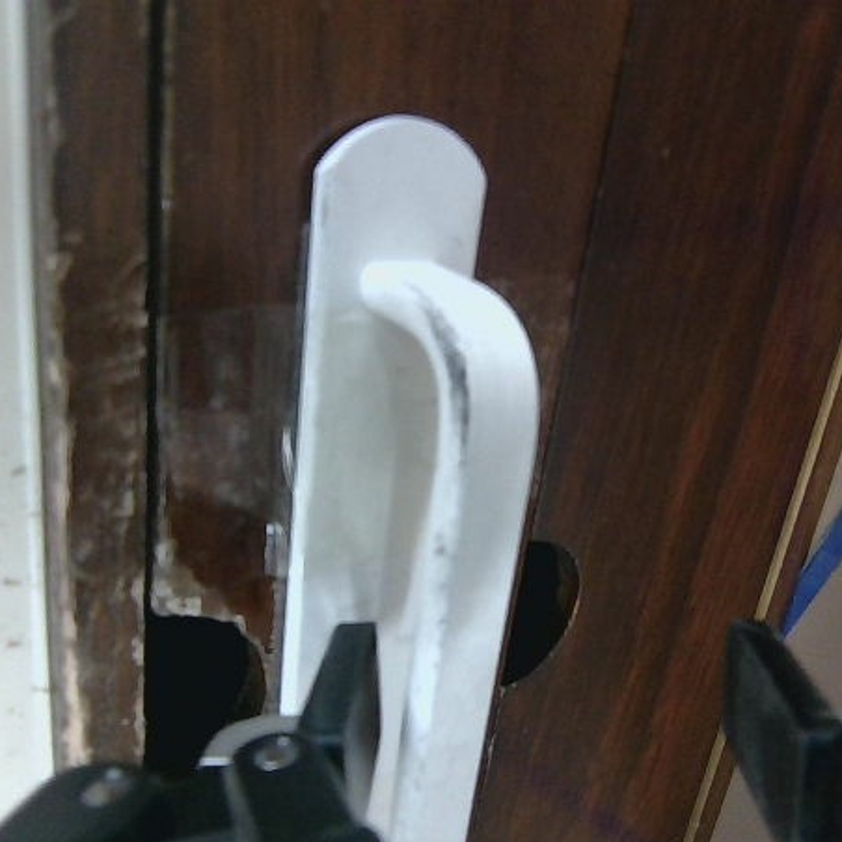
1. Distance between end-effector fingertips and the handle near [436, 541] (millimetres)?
47
